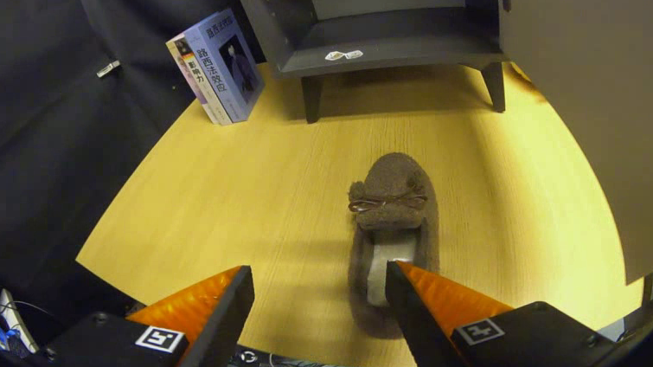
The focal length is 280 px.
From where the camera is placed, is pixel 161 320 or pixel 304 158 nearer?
pixel 161 320

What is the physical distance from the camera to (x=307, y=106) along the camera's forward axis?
49.7cm

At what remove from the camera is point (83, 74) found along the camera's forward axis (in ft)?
2.024

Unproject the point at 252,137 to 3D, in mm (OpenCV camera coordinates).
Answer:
(-149, -105, 548)

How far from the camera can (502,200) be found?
0.307 m

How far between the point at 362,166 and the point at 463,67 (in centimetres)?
36.3

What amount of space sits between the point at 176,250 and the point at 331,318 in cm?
27.5

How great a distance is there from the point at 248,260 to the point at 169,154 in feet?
1.352

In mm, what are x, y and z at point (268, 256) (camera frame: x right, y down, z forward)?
(-74, 111, 354)

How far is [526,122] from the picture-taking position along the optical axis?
370mm

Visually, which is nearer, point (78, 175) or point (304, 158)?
point (304, 158)

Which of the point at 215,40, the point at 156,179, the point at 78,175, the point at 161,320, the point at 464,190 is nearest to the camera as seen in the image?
the point at 161,320

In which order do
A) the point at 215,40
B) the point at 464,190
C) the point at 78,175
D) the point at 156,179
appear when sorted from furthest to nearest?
the point at 78,175, the point at 156,179, the point at 215,40, the point at 464,190

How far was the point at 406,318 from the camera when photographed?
11.7 cm

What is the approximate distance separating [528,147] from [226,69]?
56.1 cm

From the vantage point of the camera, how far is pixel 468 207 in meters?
0.319

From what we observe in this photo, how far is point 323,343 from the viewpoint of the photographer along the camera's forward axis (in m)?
0.259

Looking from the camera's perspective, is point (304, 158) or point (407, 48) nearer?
point (407, 48)

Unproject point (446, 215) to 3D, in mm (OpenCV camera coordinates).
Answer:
(145, 47, 322)

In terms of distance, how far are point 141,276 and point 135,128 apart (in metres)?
0.748

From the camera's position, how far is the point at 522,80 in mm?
436

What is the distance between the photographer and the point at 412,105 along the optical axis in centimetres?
47.8

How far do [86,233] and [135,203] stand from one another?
0.525 meters
